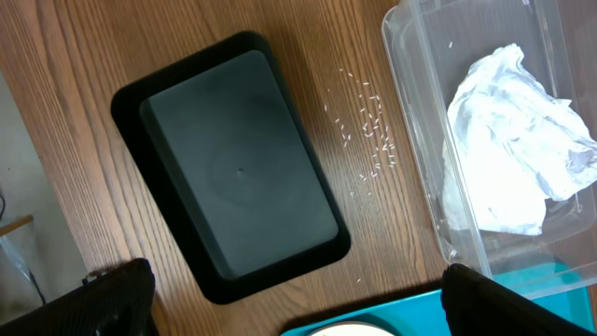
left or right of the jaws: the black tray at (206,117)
Relative to the gripper, the black tray is on the left.
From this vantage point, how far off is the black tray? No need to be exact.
From the viewpoint of this photo, the black tray is 36 centimetres away.
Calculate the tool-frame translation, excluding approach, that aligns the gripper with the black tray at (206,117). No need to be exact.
In the gripper's own frame, pointing the fingers straight at the black tray at (206,117) calls for a shift of 11 centimetres left and 3 centimetres down.
